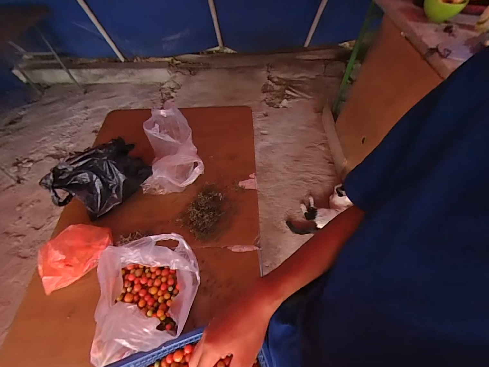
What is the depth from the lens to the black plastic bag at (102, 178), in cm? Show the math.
Opposite edges: (53, 203), (134, 144)
True span across the view ~ 28.1 cm
Span in the image = sqrt((134 - 53)**2 + (203 - 144)**2) = 100 px
Focal length ~ 240 px
Depth = focal length * true span / span in the image = 240 * 28.1 / 100 = 67.4 cm
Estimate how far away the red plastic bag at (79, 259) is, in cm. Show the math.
Opposite edges: (41, 279), (109, 228)
True span across the view ~ 20.9 cm
Span in the image = sqrt((109 - 41)**2 + (279 - 228)**2) = 85 px
Depth = focal length * true span / span in the image = 240 * 20.9 / 85 = 59.0 cm
